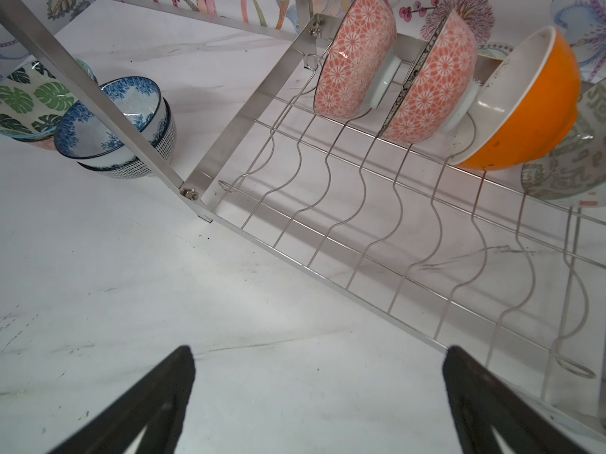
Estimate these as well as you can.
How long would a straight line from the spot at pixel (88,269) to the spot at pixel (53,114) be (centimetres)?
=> 23.4 cm
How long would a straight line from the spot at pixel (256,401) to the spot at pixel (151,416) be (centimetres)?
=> 18.2 cm
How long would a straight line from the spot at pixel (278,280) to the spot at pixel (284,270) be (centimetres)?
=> 1.2 cm
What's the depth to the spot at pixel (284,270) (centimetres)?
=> 27.3 cm
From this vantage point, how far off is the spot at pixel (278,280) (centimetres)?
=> 26.9 cm
